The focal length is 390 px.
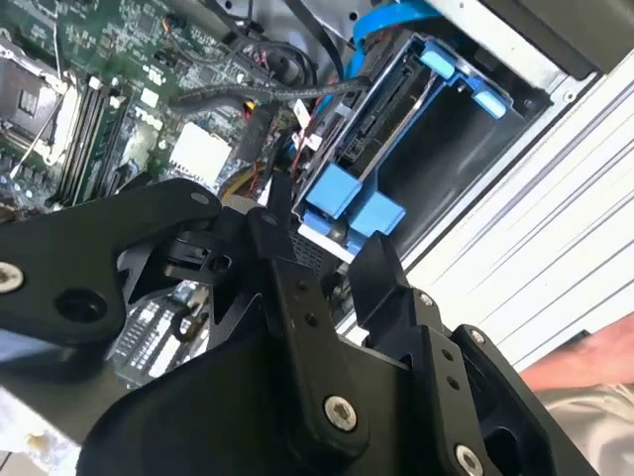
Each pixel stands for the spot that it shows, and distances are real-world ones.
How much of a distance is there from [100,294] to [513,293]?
16.89 inches

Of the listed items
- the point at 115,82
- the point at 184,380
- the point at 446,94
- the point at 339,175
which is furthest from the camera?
the point at 115,82

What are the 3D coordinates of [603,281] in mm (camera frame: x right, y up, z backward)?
(293, -46, -394)

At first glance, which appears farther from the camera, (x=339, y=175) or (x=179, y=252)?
(x=339, y=175)

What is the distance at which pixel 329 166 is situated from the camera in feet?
0.692

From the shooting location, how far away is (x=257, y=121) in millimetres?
151

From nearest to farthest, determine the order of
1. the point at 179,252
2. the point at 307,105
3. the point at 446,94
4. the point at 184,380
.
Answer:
1. the point at 184,380
2. the point at 179,252
3. the point at 307,105
4. the point at 446,94

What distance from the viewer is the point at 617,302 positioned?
1.335ft

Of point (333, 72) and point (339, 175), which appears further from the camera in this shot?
point (333, 72)

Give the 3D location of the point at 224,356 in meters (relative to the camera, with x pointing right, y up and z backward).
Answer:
(-0.017, -0.022, -0.073)

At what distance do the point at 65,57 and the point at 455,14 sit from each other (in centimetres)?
32.9

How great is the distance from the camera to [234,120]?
1.121 feet

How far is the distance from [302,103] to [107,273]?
236 mm

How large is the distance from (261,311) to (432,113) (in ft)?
0.913

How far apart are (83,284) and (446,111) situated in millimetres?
284

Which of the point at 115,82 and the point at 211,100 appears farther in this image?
the point at 115,82

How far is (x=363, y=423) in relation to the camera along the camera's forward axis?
0.214 feet

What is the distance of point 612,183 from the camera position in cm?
34.3

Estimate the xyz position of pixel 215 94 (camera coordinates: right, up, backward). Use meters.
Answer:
(-0.044, 0.062, -0.170)

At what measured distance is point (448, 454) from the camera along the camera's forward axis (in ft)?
0.220

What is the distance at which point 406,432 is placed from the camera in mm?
77

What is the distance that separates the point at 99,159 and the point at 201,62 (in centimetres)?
13.5

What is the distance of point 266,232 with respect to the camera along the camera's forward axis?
11.1cm
